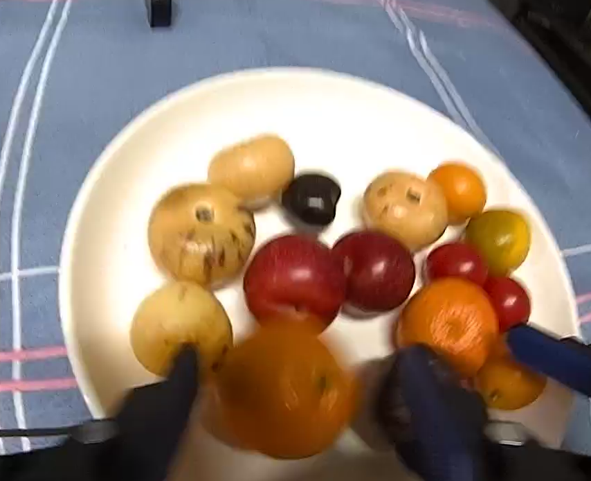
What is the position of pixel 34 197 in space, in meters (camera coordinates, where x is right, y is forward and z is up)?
(-0.134, 0.188, 0.022)

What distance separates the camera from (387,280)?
176mm

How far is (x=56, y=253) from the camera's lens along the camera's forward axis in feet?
0.580

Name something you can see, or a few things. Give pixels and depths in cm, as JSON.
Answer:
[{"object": "large orange", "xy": [282, 389], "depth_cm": 12.3}, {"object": "white plate", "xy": [133, 188], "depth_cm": 18.1}]

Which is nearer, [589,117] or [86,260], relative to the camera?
[86,260]

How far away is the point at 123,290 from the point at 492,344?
161 millimetres

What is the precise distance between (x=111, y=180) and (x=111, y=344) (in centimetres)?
7.1

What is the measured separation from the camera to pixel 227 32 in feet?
0.981

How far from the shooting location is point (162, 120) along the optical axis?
0.195 m

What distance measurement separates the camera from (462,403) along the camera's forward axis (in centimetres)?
9.3

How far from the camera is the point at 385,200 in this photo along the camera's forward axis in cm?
20.3

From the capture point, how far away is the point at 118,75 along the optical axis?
254mm

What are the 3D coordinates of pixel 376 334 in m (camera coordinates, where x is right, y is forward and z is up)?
(0.038, 0.195, -0.044)

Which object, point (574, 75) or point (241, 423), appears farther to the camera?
point (574, 75)

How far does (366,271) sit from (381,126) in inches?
4.53

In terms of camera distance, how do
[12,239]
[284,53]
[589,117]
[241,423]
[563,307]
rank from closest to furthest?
[241,423] < [12,239] < [563,307] < [284,53] < [589,117]

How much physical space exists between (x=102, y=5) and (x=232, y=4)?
0.373ft

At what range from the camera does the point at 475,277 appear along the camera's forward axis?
194 mm
